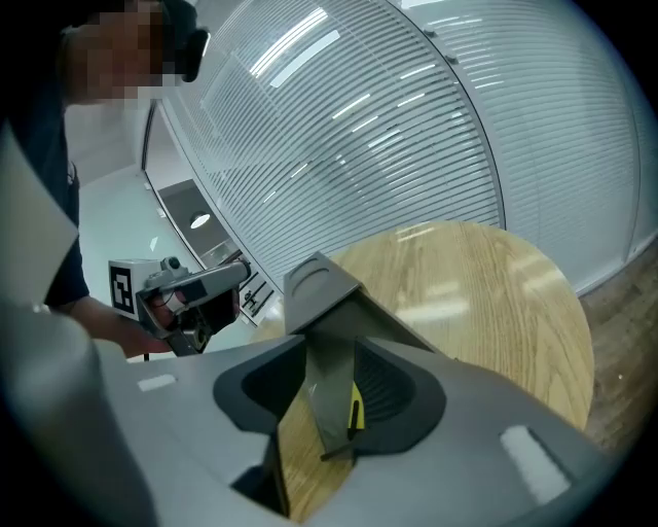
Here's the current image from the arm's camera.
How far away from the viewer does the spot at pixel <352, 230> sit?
57.7cm.

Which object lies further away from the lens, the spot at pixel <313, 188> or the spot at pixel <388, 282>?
The spot at pixel <313, 188>.

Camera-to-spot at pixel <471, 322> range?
16.0cm.

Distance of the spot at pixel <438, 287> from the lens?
23.8cm.

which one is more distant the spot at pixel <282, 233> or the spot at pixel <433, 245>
The spot at pixel <282, 233>.

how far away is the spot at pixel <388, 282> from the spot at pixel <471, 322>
17.8cm.

